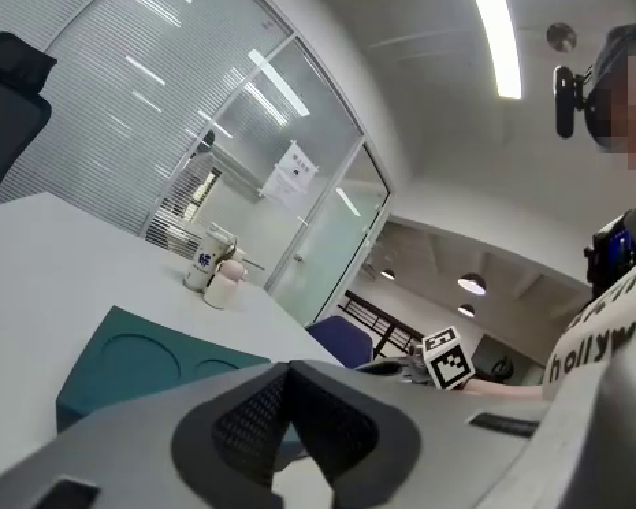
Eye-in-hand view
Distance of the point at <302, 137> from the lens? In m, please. 1.438 m.
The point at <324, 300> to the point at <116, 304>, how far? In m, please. 2.252 m.
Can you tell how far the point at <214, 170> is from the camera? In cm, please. 109.2 cm.
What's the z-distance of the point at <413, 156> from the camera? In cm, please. 260.8 cm.
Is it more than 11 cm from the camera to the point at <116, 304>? Yes.
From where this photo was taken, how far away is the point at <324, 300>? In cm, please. 240.7 cm.
